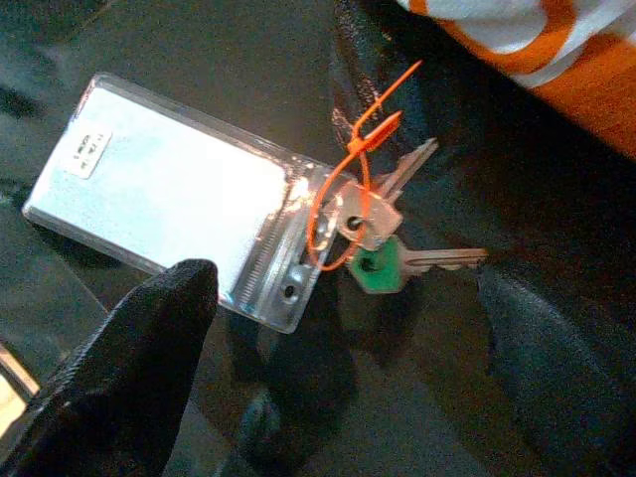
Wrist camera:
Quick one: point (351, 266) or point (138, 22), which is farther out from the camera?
point (138, 22)

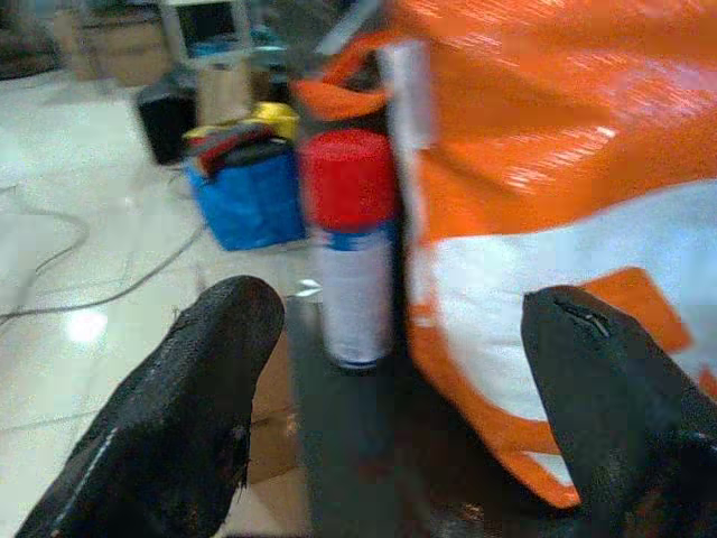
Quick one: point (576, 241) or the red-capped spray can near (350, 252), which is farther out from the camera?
the red-capped spray can near (350, 252)

